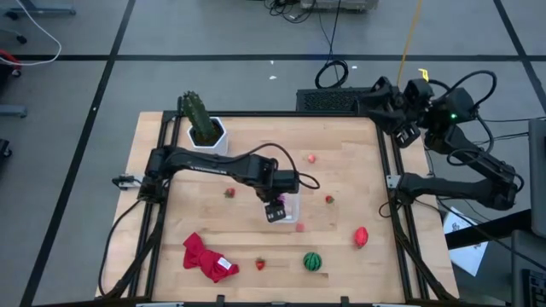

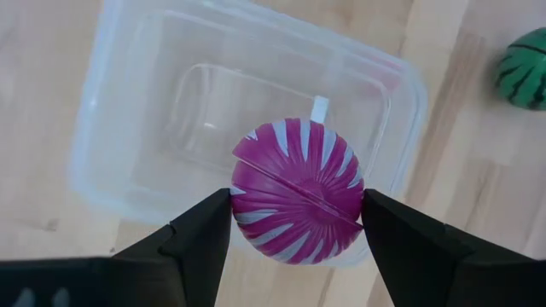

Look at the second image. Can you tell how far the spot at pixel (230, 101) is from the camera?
Approximately 8.7 inches.
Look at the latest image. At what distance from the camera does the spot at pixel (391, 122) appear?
9.3 inches, roughly.
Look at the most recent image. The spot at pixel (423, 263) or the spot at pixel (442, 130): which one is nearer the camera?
Going with the spot at pixel (423, 263).
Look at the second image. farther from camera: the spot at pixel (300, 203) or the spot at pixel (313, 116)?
The spot at pixel (313, 116) is deeper.
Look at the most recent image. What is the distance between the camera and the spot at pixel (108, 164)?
Estimated at 8.6 inches.
